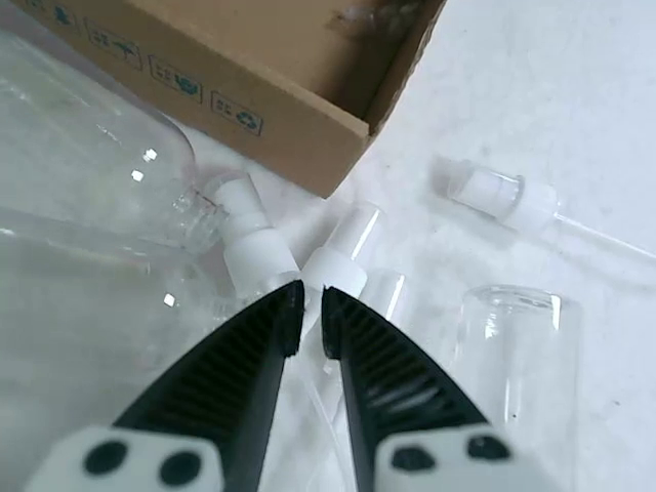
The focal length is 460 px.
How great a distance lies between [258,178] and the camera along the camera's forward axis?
0.178 metres

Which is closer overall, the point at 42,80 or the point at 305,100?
the point at 305,100

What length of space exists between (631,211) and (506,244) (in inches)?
2.84

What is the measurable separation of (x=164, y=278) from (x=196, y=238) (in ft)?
0.057

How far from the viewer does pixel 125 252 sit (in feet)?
0.513

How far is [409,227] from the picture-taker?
188 millimetres

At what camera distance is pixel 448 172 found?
7.91 inches

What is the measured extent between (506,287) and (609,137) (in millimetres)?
103

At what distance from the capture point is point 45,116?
0.164m

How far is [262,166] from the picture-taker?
179 mm

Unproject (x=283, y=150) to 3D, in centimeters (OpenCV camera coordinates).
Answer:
(-1.9, -3.3, 15.7)

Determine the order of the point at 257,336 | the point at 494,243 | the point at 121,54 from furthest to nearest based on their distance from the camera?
the point at 494,243, the point at 121,54, the point at 257,336

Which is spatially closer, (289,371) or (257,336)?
(257,336)

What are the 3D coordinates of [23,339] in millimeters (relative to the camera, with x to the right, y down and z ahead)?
(-97, 29, 142)

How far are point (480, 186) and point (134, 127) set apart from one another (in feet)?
0.440

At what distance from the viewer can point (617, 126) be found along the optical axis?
0.765ft

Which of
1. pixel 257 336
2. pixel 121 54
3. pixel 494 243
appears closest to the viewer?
pixel 257 336

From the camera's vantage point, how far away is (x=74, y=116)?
166mm

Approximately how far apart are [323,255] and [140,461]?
96 mm

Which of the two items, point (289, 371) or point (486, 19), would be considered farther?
point (486, 19)

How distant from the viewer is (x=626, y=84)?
24.4 centimetres

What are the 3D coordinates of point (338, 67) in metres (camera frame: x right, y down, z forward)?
(0.000, -0.078, 0.201)

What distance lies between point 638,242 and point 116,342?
0.222m
